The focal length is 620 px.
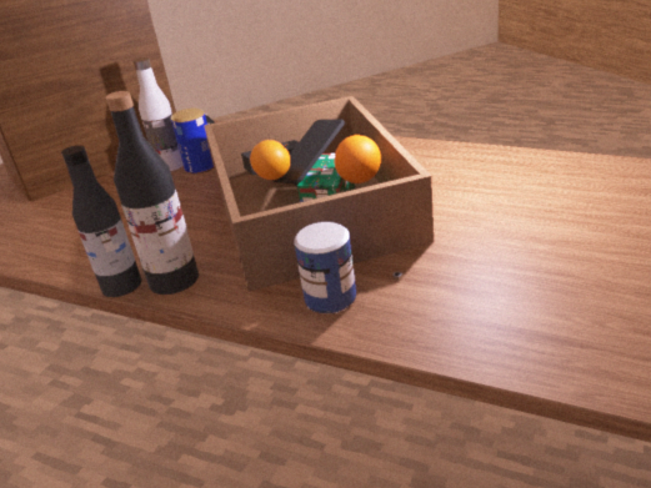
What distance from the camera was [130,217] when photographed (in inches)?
35.36

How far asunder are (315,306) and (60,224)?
59.0 centimetres

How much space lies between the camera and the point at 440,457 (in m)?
1.723

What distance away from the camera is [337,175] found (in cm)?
106.4

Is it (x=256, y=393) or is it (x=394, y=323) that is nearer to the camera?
(x=394, y=323)

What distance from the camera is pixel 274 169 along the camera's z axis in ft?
3.435

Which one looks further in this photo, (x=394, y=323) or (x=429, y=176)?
(x=429, y=176)

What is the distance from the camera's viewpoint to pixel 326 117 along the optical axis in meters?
1.251

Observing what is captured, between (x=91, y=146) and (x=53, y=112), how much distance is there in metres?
0.101

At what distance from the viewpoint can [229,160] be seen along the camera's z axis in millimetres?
1244

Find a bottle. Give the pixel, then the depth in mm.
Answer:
(156, 115), 1272 mm

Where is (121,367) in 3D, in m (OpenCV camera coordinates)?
(-0.686, 0.417, 2.215)

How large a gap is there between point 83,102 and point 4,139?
0.156 meters

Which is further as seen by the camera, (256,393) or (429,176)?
(256,393)

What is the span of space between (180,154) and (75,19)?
0.314 meters

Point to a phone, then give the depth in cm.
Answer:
(310,149), 109.8 cm

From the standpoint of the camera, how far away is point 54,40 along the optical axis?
1.198 metres

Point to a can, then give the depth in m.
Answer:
(193, 140), 1.266 m

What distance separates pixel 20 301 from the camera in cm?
263.3

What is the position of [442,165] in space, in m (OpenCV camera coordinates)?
(0.233, -0.156, 1.210)
